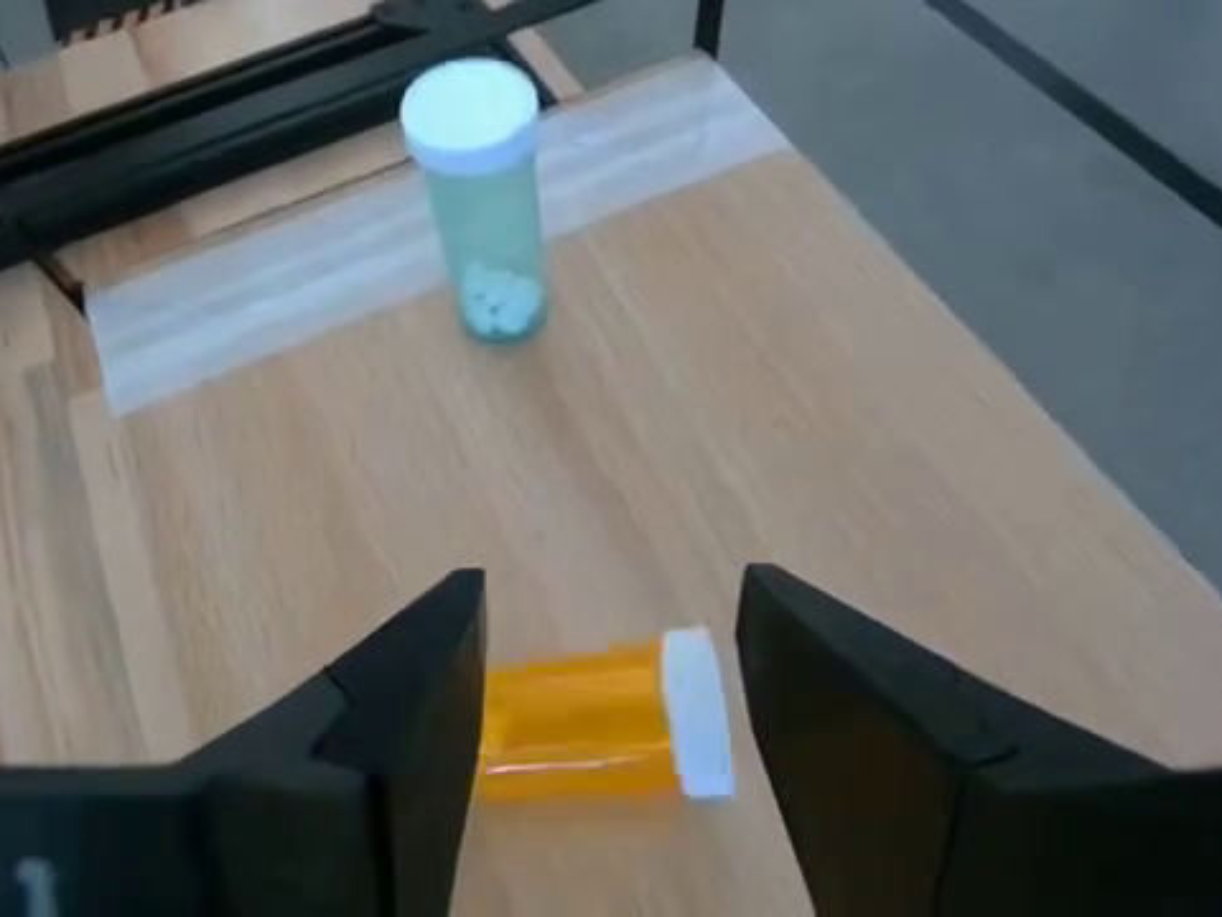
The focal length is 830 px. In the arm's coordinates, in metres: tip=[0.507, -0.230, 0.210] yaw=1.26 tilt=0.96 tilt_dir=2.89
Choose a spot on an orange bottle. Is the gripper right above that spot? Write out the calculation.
Orange bottle: at (589, 714)
Where the gripper would land: (621, 708)
Offset right in the image ~ -0.006 m
Offset up in the image ~ -0.001 m
Image right, in the arm's axes = (cos(yaw), sin(yaw)) = (cos(1.26), sin(1.26)) = (0.306, 0.952)
Image up, in the arm's axes = (-sin(yaw), cos(yaw)) = (-0.952, 0.306)
Move = offset right * image right + offset up * image up = -0.006 * (0.306, 0.952) + (-0.001) * (-0.952, 0.306) = (-0.001, -0.006) m
Target = tip + move = (0.507, -0.230) + (-0.001, -0.006) = (0.506, -0.236) m
Length of the move = sqrt((-0.001)**2 + (-0.006)**2) = 0.006 m
Lined up (within 0.02 m)? 0.006 < 0.02, so yes
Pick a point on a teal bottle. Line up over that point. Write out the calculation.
Teal bottle: at (474, 189)
Where the gripper would land: (621, 708)
Offset right in the image ~ -0.024 m
Offset up in the image ~ 0.091 m
Image right, in the arm's axes = (cos(yaw), sin(yaw)) = (cos(1.26), sin(1.26)) = (0.306, 0.952)
Image up, in the arm's axes = (-sin(yaw), cos(yaw)) = (-0.952, 0.306)
Move = offset right * image right + offset up * image up = -0.024 * (0.306, 0.952) + 0.091 * (-0.952, 0.306) = (-0.094, 0.005) m
Target = tip + move = (0.507, -0.230) + (-0.094, 0.005) = (0.413, -0.225) m
Length of the move = sqrt((-0.094)**2 + 0.005**2) = 0.094 m
Lined up before moving (within 0.02 m)? 0.094 >= 0.02, so no
